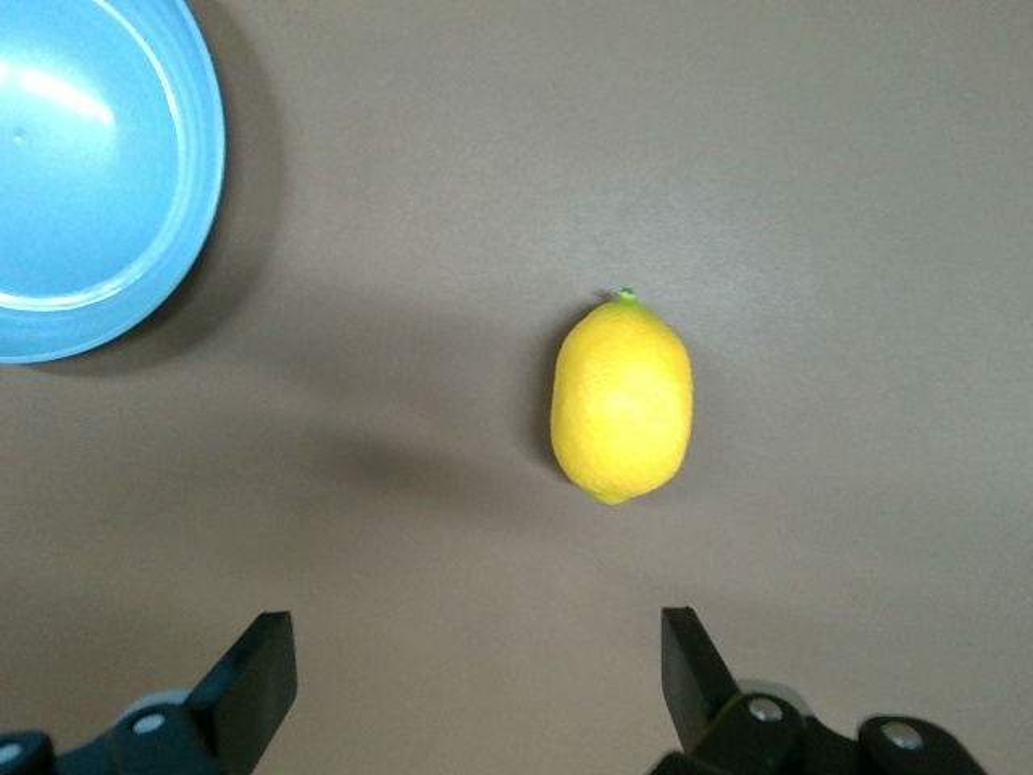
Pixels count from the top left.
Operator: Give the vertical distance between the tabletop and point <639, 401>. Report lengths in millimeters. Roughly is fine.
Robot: ~59 millimetres
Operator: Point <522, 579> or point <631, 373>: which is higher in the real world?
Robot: point <631, 373>
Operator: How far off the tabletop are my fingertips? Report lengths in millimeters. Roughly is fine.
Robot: ~147 millimetres
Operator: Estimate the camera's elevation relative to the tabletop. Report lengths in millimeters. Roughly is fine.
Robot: ~300 millimetres
